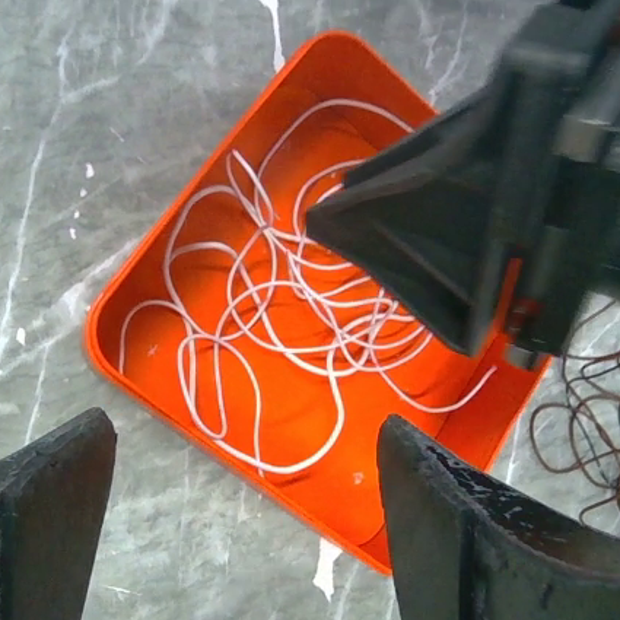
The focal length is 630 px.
**Fingertips to the orange tray seen at 337,69: how far? Answer in a sentence.**
I estimate 21.4 centimetres.

